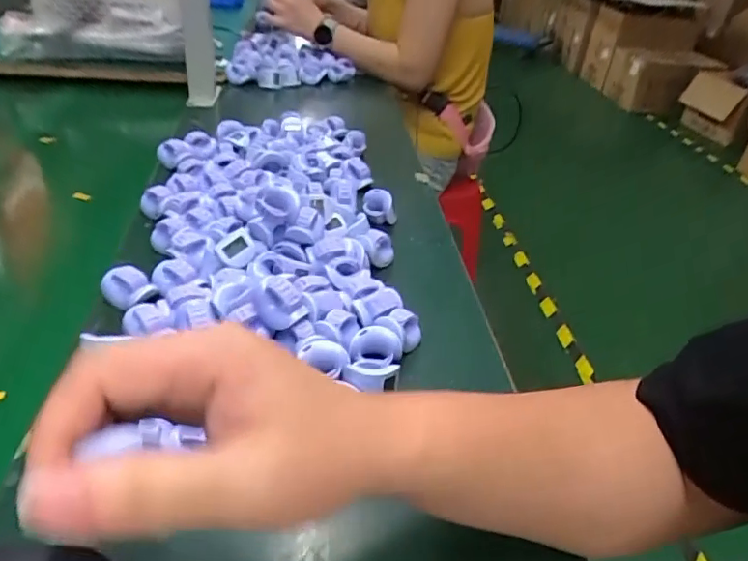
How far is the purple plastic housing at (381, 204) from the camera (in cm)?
59.2
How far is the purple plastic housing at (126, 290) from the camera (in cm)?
44.4
